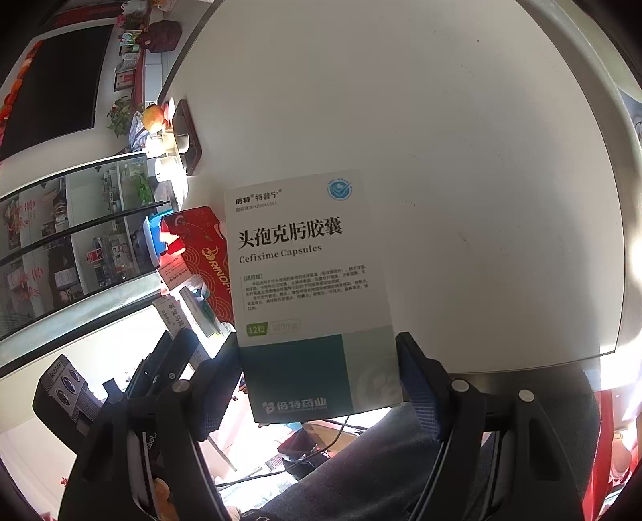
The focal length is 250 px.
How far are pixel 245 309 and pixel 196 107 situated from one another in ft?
1.42

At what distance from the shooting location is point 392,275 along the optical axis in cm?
27.3

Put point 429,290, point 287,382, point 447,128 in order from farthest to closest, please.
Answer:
point 429,290 → point 447,128 → point 287,382

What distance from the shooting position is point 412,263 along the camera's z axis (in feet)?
0.84

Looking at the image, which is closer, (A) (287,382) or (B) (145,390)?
(A) (287,382)

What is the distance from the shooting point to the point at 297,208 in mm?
111

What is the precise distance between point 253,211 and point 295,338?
6.1 centimetres

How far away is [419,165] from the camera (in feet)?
0.71

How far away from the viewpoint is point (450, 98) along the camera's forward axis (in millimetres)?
174

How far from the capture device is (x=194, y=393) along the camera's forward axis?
7.1 cm

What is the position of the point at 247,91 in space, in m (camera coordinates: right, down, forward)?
(-0.106, -0.258, 0.275)

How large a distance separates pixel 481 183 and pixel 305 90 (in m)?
0.23

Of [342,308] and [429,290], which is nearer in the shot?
[342,308]

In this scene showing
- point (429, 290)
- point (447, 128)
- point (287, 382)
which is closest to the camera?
point (287, 382)

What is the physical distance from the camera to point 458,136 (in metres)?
0.19

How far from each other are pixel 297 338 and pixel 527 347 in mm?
282

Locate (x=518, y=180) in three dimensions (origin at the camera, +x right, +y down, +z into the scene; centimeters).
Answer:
(18.9, -8.7, 16.9)

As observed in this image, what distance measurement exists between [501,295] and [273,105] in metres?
0.36

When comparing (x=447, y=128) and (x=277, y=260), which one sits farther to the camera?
(x=447, y=128)

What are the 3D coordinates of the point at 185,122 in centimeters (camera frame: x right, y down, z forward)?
(-25.7, -28.2, 35.4)

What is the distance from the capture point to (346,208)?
11.2 cm

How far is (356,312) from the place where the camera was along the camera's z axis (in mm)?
105

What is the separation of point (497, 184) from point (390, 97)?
0.458 feet
